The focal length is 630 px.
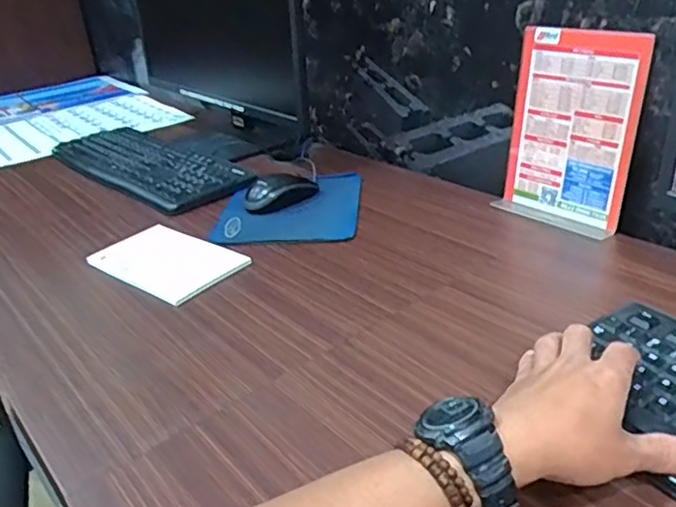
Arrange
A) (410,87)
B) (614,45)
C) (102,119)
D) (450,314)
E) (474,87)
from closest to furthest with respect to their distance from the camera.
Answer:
(450,314)
(614,45)
(474,87)
(410,87)
(102,119)

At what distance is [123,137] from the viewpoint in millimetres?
1212

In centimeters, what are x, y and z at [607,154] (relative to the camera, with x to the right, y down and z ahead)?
(29.8, -11.0, 69.1)

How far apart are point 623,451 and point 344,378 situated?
227mm

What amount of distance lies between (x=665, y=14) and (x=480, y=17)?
0.753ft

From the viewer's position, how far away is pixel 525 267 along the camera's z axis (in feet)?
2.24

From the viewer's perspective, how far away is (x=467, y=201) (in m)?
0.83

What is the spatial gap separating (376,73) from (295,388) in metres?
0.60

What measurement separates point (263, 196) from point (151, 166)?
0.960ft

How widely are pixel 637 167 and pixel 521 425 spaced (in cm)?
45.5

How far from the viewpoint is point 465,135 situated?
87.2cm

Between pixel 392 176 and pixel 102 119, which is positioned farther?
pixel 102 119

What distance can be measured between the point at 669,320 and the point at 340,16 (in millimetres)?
692

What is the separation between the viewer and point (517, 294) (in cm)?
63.0

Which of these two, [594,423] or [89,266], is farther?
[89,266]

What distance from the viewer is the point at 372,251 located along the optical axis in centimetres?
71.5

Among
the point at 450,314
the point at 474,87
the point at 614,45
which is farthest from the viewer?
the point at 474,87

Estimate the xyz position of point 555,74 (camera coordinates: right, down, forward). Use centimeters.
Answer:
(25.0, -20.6, 71.9)

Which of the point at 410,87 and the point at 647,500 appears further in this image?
the point at 410,87

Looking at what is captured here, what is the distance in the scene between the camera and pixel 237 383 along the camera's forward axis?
20.23 inches

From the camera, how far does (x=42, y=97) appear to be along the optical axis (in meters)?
1.49

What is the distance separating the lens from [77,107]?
62.08 inches

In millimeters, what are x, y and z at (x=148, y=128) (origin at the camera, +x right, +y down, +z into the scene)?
(-420, -279, 1389)
